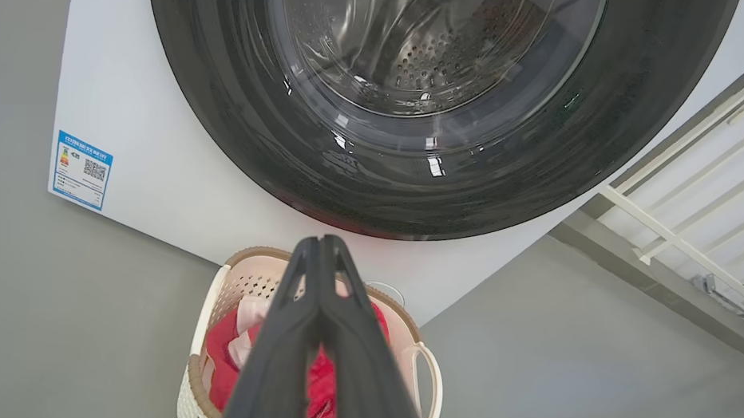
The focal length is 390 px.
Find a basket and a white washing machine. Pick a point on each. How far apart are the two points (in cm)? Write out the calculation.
Basket: at (249, 276), depth ≈ 49.5 cm
White washing machine: at (377, 72), depth ≈ 39.9 cm
Difference in the image plane ≈ 27.7 cm
Depth difference = 49.5 − 39.9 = 9.6 cm
Total distance = √(difference in the image plane² + depth difference²) = √(27.7² + 9.6²) = 29.3 cm
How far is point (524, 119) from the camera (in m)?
0.378
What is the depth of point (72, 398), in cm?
39.1
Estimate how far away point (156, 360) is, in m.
0.458
